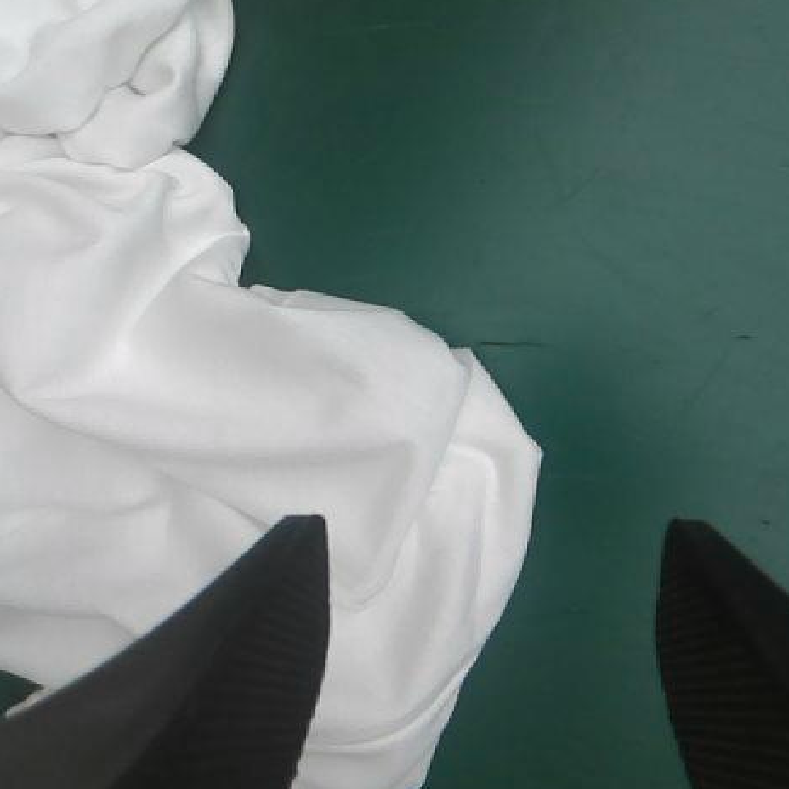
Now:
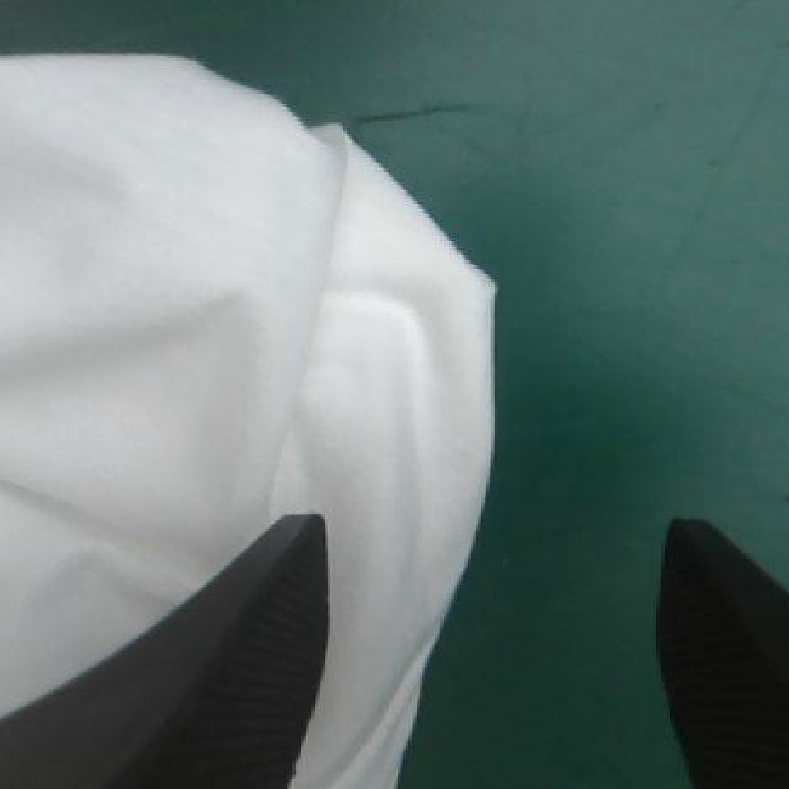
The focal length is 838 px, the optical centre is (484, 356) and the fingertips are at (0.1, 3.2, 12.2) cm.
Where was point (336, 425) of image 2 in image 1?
[441, 519]
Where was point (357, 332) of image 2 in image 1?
[462, 468]
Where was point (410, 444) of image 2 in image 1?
[479, 537]
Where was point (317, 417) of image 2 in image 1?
[431, 513]
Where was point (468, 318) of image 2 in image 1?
[523, 469]
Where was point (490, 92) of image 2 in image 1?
[558, 337]
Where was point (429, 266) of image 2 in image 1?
[507, 437]
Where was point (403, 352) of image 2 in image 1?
[484, 483]
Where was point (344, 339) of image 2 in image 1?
[454, 471]
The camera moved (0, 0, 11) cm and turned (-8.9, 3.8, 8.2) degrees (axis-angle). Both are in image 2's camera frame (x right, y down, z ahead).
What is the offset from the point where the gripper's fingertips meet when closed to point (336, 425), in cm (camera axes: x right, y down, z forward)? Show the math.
Match in image 1: (441, 519)
Lens distortion: small
Without the rotation = (441, 519) rotated by (8.9, -3.8, -8.2) degrees = (401, 396)
Parallax in x = 401 − 336 = 65 px
Pixels from centre = 401 − 484 = -83 px
Depth = (focal length × move right − pixels from centre × move ahead) / parallax = (838 × 0 − (-83) × 11) / 65 = (0 − (-913)) / 65 = 913 / 65 = 14.0 cm
Right of the camera = (x − centre x) × depth / focal length = (336 − 484) × 14.0 / 838 = -2.5 cm
Down from the camera = (y − centre y) × depth / focal length = (425 − 356) × 14.0 / 838 = 1.2 cm
Offset = (right, down, depth) − fingertips = (-2.5, 1.2, 14.0) − (0.1, 3.2, 12.2) = (-2.6, -2.0, 1.8) cm
Between the fingers? no
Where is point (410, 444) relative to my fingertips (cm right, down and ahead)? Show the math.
Match in image 1: (479, 537)
Lens distortion: small, but the point shifts too little to triangulate reliably
Depth by eye ≈ 15.0 cm
Right of the camera = (x − centre x) × depth / focal length = (410 − 484) × 15.0 / 838 = -1.3 cm
Down from the camera = (y − centre y) × depth / focal length = (444 − 356) × 15.0 / 838 = 1.6 cm
Offset = (right, down, depth) − fingertips = (-1.3, 1.6, 15.0) − (0.1, 3.2, 12.2) = (-1.4, -1.6, 2.8) cm
Between the fingers? no
